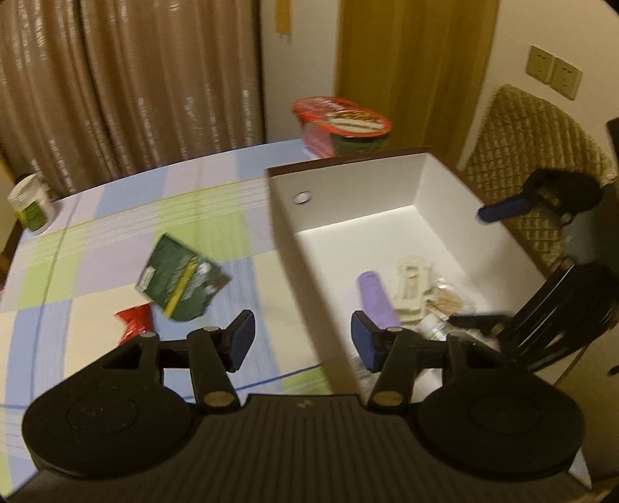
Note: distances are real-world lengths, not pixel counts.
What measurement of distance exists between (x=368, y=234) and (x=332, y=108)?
0.882 ft

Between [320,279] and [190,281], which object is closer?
[190,281]

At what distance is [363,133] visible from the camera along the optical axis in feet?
1.472

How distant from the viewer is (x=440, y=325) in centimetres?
29.4

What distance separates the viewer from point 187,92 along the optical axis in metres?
1.193

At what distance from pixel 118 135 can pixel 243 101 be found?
2.191 feet

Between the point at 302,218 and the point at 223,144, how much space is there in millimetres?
1258

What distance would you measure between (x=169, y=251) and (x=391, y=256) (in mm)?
307

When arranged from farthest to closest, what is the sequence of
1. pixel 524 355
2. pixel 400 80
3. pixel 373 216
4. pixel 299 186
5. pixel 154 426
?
1. pixel 400 80
2. pixel 373 216
3. pixel 299 186
4. pixel 524 355
5. pixel 154 426

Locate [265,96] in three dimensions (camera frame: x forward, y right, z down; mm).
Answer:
(1288, -195, -747)

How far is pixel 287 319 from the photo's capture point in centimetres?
33.5

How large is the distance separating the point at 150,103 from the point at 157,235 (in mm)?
1139

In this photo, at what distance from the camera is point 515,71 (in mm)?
539

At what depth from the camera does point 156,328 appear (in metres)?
0.318

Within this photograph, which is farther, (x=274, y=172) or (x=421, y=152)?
(x=421, y=152)

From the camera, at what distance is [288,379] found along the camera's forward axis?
0.286 meters

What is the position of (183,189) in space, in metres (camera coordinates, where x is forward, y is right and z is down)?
(0.495, -0.223, -0.107)

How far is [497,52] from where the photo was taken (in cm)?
56.3

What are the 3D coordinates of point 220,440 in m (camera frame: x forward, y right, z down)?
(0.046, -0.017, 0.038)

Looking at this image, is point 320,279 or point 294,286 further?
point 320,279

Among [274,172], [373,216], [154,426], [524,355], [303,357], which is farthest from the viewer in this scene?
[373,216]

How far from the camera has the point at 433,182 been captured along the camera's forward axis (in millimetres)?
399

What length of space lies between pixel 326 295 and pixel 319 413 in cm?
30.1
